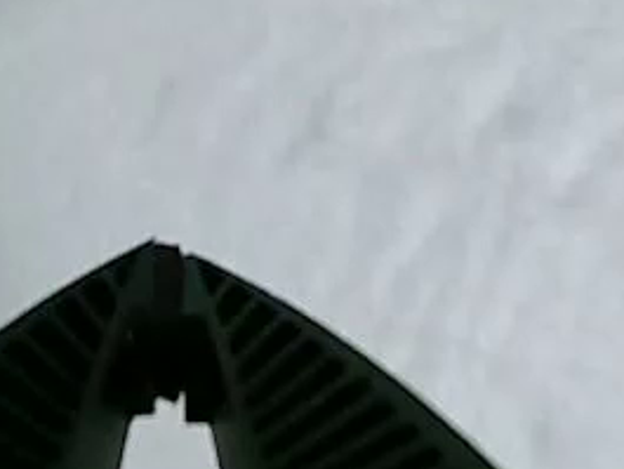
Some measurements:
How far is pixel column 380, row 81 from me, looking through this camera?
A. 3 cm
B. 2 cm
C. 16 cm
D. 8 cm
=> C
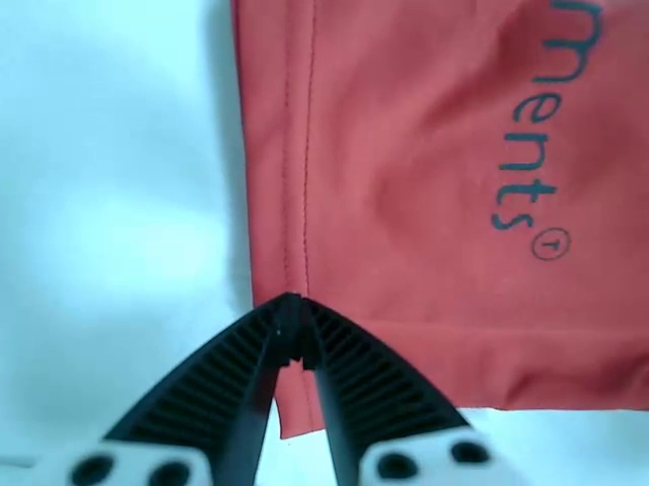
How far is pixel column 250, row 124 from me, looking through this camera?
A. 13 cm
B. 21 cm
=> A
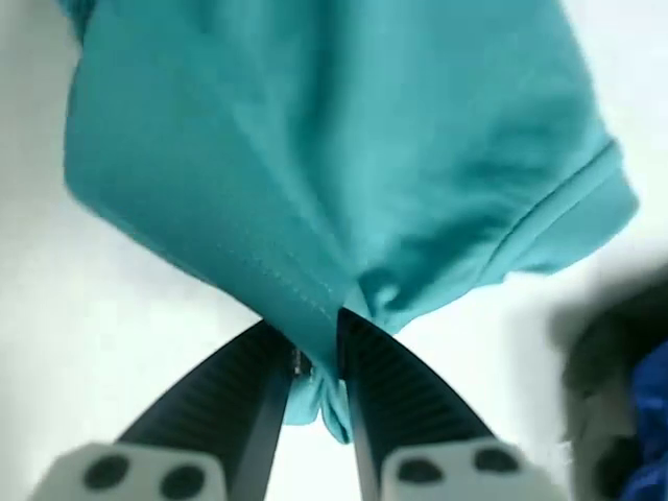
How far is pixel column 549, row 326 from me, looking through this camera?
A. 11 cm
B. 6 cm
C. 3 cm
D. 21 cm
=> D
